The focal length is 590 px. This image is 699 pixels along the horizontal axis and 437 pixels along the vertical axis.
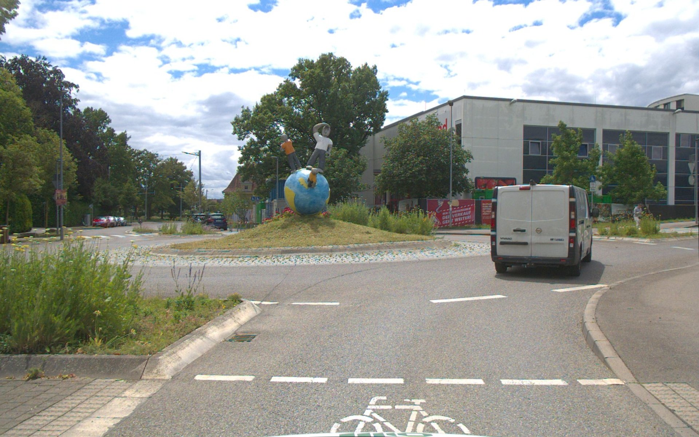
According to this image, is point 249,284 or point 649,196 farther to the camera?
point 649,196

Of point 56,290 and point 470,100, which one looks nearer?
point 56,290

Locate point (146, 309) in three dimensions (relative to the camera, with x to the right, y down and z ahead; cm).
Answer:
(-276, 119, 776)

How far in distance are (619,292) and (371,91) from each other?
165ft

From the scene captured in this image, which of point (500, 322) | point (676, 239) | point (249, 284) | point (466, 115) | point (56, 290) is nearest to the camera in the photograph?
point (56, 290)

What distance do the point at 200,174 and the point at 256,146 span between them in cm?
1521

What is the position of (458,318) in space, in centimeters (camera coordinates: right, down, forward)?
(144, 139, 825)

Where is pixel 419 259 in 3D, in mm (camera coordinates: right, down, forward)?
(1777, 1178, 16215)

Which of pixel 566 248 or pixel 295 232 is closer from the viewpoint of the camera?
pixel 566 248

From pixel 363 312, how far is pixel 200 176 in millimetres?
65061

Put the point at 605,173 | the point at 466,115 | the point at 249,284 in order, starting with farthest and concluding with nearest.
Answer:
the point at 466,115, the point at 605,173, the point at 249,284

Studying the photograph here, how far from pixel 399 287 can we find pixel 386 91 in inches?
2001

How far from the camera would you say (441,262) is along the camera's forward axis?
15.6 meters

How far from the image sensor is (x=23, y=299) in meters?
6.15

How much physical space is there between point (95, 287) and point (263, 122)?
5003cm

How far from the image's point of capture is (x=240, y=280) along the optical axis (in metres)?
12.3

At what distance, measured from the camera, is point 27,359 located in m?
5.65

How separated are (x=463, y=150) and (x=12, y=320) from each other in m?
45.0

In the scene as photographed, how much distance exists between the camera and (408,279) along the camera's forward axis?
40.4 ft

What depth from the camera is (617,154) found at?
4602 cm

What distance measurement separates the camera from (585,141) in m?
51.9

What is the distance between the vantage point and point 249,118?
57931mm

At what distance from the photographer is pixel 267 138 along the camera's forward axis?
5910cm
